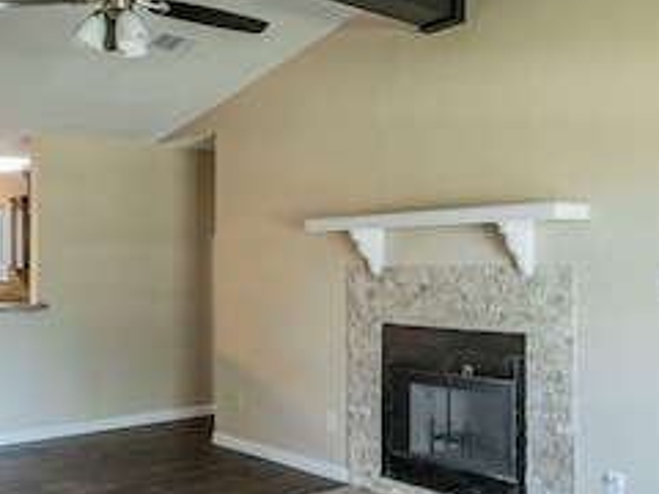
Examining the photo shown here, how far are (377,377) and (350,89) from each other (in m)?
1.91

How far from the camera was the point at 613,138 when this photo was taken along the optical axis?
12.9 feet

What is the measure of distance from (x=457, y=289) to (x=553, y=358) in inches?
28.6

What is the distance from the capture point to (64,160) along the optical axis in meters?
6.90

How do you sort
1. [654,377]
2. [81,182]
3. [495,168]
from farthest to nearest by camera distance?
[81,182] → [495,168] → [654,377]

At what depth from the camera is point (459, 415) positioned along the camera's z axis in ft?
15.0

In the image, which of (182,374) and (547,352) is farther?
(182,374)

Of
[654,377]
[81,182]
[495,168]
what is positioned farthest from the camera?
[81,182]

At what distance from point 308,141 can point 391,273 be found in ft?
4.22

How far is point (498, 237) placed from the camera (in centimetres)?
437

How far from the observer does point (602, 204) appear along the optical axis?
393cm

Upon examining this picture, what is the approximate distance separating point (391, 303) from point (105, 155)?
3.41 metres

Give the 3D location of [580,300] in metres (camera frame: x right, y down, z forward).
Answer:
(1.25, 0.28, 3.99)

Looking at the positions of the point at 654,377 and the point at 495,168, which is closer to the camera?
the point at 654,377

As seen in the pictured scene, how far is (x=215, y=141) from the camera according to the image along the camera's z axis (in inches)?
266

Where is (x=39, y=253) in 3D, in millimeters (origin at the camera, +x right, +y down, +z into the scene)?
(-2420, 75, 6716)

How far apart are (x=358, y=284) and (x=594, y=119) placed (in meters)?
1.87

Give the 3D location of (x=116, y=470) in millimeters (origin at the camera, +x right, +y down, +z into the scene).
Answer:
(-1498, 1588, 5565)

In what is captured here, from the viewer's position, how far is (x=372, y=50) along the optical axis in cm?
524

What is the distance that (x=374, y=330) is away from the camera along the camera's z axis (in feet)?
16.7

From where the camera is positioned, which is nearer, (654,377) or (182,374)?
(654,377)

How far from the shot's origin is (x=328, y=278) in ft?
18.0

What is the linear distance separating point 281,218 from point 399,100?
1.38 meters
